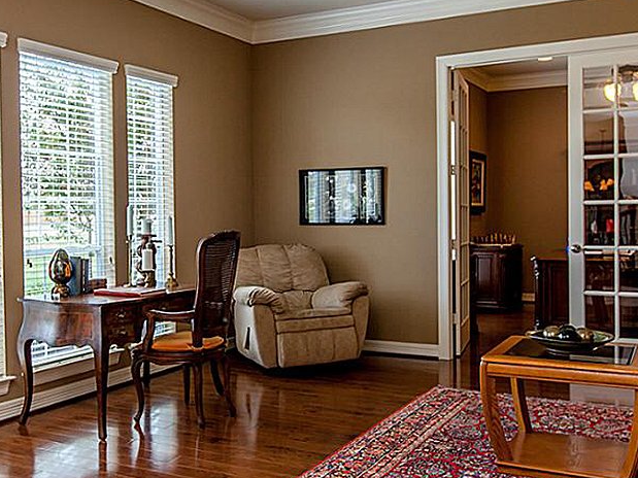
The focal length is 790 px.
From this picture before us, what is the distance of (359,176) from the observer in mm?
6957

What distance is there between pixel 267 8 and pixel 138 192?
2.09 metres

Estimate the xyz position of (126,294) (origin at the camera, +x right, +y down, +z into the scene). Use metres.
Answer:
(-1.14, 0.33, 4.56)

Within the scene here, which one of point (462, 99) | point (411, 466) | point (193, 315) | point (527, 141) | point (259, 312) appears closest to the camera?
point (411, 466)

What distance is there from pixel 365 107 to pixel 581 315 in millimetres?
2455

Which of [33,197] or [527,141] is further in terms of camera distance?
[527,141]

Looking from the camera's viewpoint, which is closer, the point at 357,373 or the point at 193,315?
the point at 193,315

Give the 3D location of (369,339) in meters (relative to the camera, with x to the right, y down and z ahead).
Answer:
(0.44, 0.89, 7.00)

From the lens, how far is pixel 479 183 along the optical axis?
10365mm

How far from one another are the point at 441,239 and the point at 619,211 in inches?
53.2

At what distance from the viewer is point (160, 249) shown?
607 centimetres

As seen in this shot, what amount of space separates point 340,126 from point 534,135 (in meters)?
4.36

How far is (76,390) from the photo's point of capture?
5140mm

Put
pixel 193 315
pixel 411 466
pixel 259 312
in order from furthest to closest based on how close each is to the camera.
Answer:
pixel 259 312 > pixel 193 315 > pixel 411 466

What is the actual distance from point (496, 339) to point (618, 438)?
3431mm

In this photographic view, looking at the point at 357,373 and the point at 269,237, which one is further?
the point at 269,237

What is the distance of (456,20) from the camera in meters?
6.51

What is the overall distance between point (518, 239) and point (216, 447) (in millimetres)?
7390

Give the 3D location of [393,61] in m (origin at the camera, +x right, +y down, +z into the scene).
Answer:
(0.62, -1.51, 6.75)

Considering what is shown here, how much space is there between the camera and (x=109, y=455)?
13.0ft

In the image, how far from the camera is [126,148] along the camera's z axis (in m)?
5.64

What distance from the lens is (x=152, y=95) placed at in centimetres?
598

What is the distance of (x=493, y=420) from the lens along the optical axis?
3.64 meters
